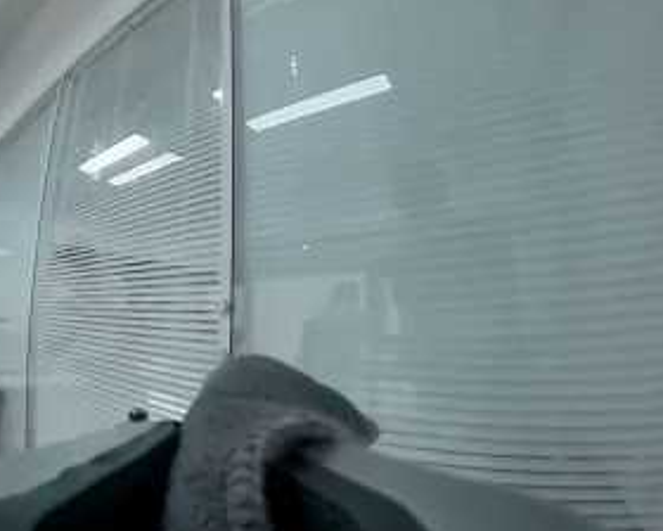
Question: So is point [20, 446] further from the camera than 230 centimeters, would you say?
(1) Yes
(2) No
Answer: 2

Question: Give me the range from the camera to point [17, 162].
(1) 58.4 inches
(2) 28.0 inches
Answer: 1

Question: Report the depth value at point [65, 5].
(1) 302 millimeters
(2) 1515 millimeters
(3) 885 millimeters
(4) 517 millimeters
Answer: 2

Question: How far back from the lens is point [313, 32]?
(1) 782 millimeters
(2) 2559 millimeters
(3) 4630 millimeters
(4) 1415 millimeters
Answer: 1

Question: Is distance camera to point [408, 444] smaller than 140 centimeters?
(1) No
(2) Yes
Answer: 2

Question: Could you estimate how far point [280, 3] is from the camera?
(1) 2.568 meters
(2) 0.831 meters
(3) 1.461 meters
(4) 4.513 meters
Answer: 2

